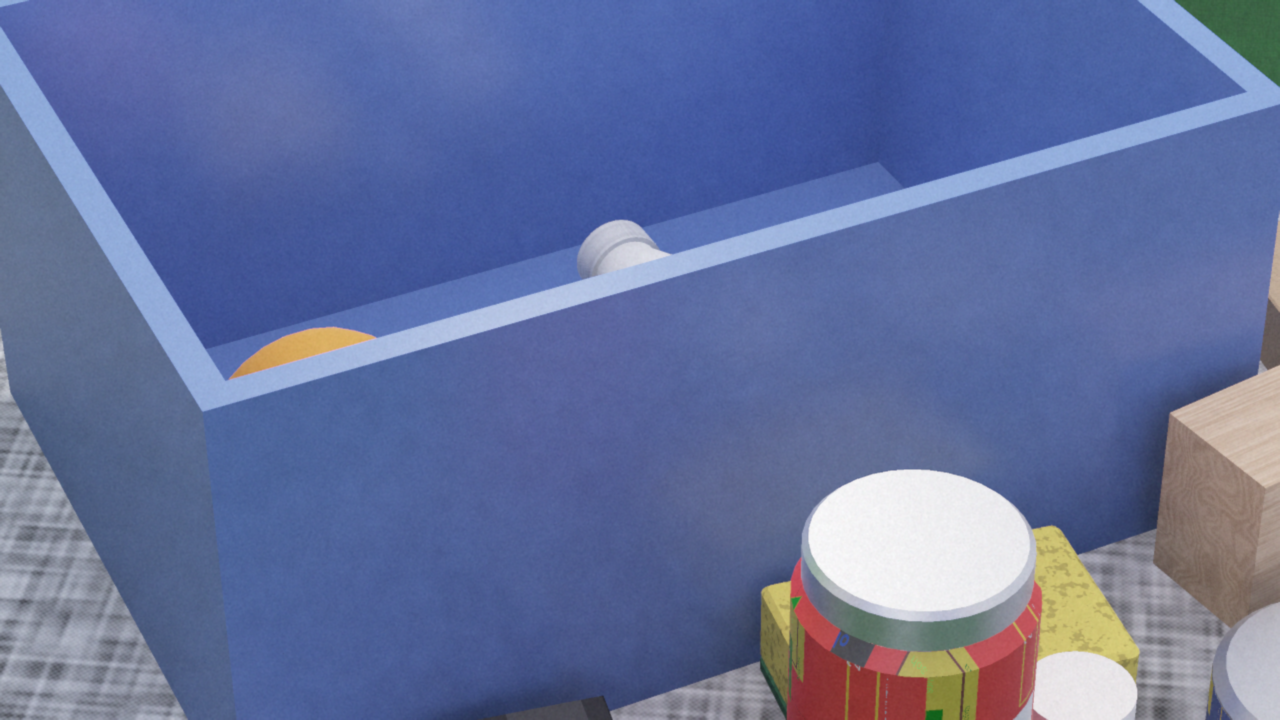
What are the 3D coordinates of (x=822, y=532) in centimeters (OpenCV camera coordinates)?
(5.2, 4.9, 92.1)

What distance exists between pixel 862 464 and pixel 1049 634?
8.3 centimetres

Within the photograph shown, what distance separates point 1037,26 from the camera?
1194 mm

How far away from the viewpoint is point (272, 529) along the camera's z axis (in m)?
0.977

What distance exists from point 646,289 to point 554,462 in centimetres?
6.5

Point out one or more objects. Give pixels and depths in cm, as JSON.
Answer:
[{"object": "jar", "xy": [914, 604], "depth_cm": 89.6}]

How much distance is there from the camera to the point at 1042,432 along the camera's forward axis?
1.106m

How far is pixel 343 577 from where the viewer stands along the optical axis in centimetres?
100.0

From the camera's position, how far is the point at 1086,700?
1.006m

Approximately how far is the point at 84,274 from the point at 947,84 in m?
0.385

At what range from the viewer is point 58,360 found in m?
1.124

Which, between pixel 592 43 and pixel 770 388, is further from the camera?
pixel 592 43

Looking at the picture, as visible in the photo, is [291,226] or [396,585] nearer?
[396,585]

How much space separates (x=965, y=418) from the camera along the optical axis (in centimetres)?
108.5

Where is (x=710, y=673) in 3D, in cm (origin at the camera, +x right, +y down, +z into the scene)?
(2.4, 10.6, 109.8)

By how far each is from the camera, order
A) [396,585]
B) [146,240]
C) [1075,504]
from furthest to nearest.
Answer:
1. [146,240]
2. [1075,504]
3. [396,585]

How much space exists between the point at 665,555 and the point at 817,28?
313mm

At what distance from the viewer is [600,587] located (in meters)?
1.052
